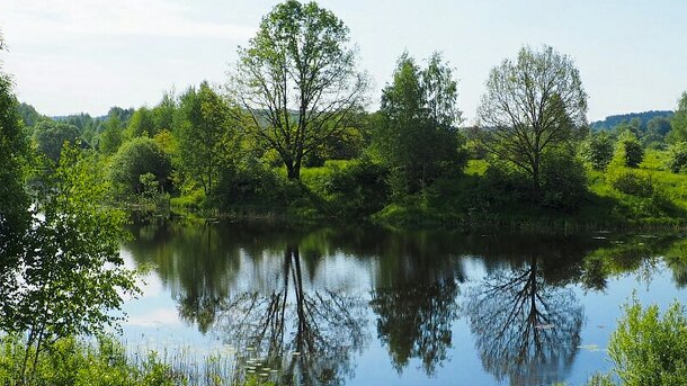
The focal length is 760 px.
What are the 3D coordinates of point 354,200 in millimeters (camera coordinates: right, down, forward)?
(1084, 790, 72865)

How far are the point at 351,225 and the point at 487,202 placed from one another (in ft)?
40.9

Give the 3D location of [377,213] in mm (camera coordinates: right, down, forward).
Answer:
(3301, 1945, 71535)

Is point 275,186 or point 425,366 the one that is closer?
point 425,366

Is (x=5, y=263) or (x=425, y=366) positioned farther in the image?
(x=425, y=366)

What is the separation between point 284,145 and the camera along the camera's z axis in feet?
245

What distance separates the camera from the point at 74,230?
18.6m

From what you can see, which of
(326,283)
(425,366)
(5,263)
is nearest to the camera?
(5,263)

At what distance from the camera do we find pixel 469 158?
247 ft

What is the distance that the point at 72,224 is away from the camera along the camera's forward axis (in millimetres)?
18616

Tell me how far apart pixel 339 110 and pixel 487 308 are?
39998mm

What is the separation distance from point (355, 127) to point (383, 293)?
122ft

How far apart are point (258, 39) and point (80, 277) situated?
53.5 m

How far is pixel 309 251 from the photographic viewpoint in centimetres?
5260

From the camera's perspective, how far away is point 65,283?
734 inches

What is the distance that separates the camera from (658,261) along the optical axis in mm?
47685

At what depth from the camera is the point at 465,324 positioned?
3244cm

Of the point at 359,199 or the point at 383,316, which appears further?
the point at 359,199

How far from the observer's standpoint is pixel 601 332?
30594 millimetres

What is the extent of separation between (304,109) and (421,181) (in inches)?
515

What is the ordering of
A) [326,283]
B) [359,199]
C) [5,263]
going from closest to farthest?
[5,263]
[326,283]
[359,199]

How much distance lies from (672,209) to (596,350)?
4417 centimetres

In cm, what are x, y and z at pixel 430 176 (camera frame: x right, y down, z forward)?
(853, -161, 7343)
